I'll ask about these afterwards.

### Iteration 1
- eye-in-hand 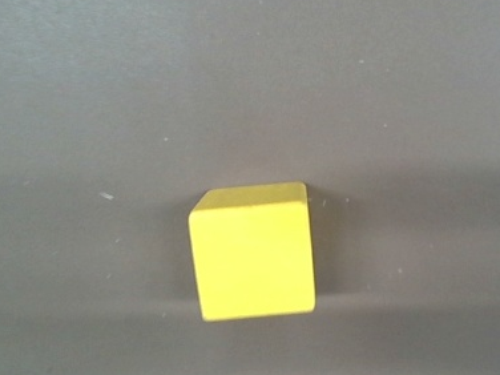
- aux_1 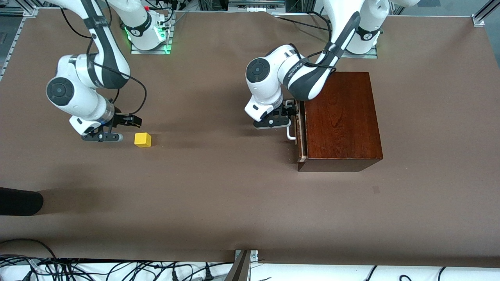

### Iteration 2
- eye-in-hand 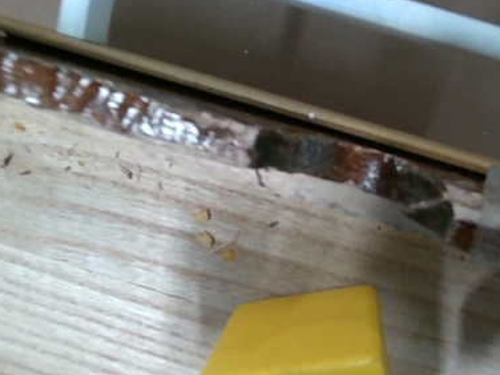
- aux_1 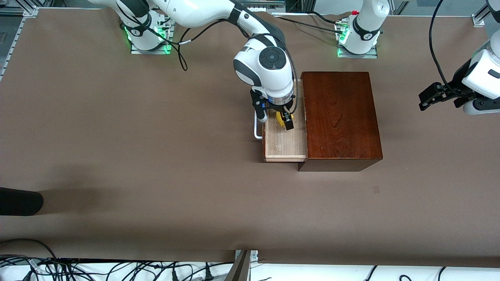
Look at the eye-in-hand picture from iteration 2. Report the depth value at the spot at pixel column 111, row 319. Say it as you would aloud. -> Nineteen centimetres.
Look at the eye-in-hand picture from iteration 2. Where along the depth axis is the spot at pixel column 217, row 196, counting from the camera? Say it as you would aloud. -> Seventeen centimetres.
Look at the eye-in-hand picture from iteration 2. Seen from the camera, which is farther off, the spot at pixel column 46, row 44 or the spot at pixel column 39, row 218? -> The spot at pixel column 39, row 218.
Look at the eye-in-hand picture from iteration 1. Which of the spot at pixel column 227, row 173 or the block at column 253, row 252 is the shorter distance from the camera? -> The block at column 253, row 252.
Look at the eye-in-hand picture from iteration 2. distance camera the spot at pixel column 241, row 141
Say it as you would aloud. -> Ten centimetres.
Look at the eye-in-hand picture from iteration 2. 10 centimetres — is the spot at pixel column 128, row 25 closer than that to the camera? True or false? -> False.
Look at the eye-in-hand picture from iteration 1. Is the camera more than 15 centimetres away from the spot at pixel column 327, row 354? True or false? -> True.
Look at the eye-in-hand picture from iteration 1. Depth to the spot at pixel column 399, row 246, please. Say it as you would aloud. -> Twenty-six centimetres.
